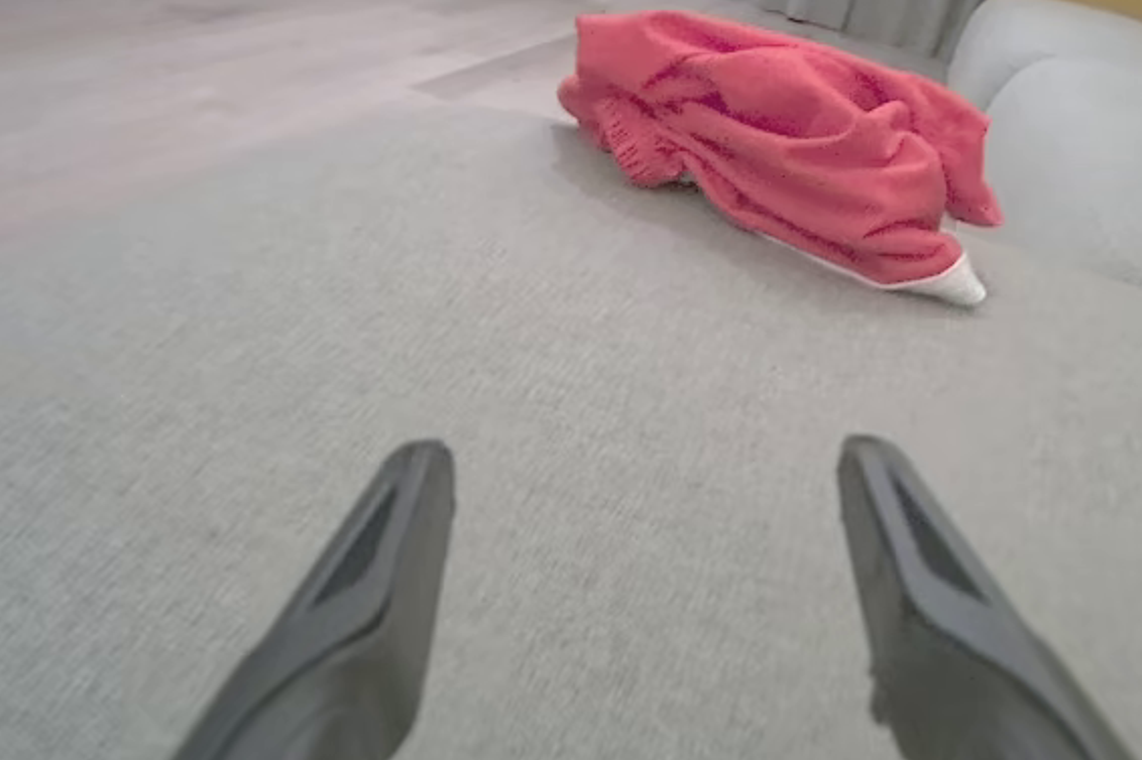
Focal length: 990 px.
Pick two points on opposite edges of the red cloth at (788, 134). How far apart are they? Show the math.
Real size ≈ 19.8 cm
Edge pixels: (578, 47), (997, 221)
Apparent size = √((997 − 578)² + (221 − 47)²) = 454 px
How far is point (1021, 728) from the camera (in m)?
0.075
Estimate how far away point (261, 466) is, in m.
0.242
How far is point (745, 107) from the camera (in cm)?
39.8
